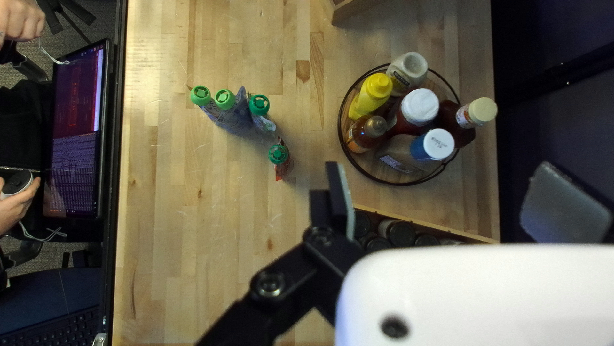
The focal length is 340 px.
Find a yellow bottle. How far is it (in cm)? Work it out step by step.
Position in the image: (372, 97)
Edge pixels: (359, 91), (381, 104)
Size in the image = sqrt((381 - 359)^2 + (104 - 91)^2) = 26 px
Physical size: about 4.2 cm
Distance from the camera = focal length * physical size / size in the image = 340 * 4.2 / 26 = 54.9 cm
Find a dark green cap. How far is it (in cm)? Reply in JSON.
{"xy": [259, 101], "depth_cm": 53.0}
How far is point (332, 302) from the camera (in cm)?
11.4
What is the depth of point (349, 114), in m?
0.658
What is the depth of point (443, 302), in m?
0.075
